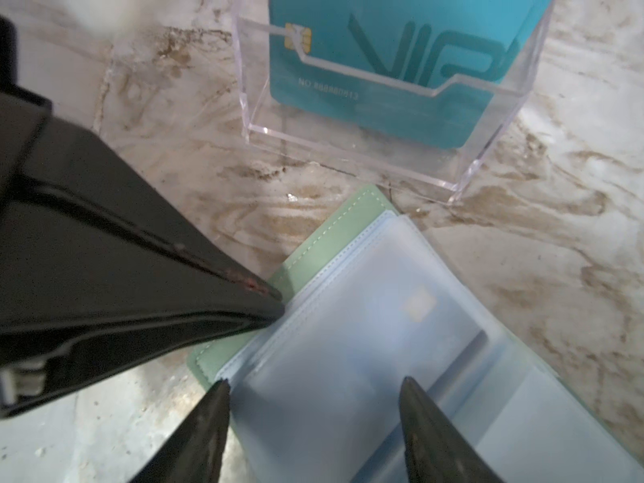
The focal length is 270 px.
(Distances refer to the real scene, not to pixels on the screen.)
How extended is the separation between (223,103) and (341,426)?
0.146 meters

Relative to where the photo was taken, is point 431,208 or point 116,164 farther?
point 431,208

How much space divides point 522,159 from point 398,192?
6.2cm

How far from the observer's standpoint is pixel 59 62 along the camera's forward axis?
14.3 centimetres

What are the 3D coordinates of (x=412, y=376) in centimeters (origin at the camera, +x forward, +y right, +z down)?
(10.1, 3.3, 4.6)

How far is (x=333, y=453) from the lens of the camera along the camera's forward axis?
96 millimetres

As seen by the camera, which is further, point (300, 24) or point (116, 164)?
point (300, 24)

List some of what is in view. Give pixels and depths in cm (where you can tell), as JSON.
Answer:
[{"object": "teal plastic credit card", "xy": [395, 54], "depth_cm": 10.2}, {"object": "chip", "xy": [420, 304], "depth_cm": 10.6}, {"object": "marble tabletop", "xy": [561, 292], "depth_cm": 11.8}, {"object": "clear acrylic stand", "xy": [479, 138]}, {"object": "top sleeve", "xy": [351, 355], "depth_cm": 10.3}]

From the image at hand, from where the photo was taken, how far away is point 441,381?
0.101 metres

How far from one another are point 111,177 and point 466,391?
0.414 feet

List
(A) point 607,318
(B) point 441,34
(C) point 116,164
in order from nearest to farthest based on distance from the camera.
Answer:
(C) point 116,164
(B) point 441,34
(A) point 607,318

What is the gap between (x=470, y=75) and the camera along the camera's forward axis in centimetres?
9.8

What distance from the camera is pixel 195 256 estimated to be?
7.6cm

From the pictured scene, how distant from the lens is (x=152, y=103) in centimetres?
13.8

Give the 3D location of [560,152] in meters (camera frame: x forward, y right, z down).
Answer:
(0.132, 0.114, -0.040)

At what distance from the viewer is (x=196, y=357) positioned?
0.358ft

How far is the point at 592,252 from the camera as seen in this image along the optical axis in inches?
4.79
